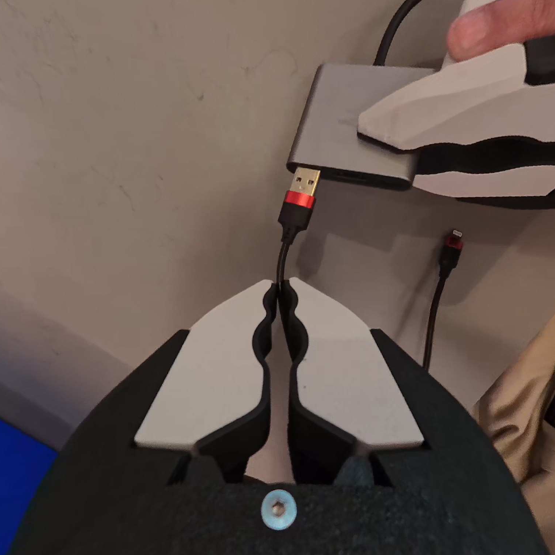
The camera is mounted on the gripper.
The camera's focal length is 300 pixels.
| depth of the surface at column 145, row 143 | 200 mm. |
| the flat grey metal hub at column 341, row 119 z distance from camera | 139 mm. |
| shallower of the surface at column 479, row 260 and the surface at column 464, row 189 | The surface at column 464, row 189. |
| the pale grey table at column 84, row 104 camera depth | 201 mm. |
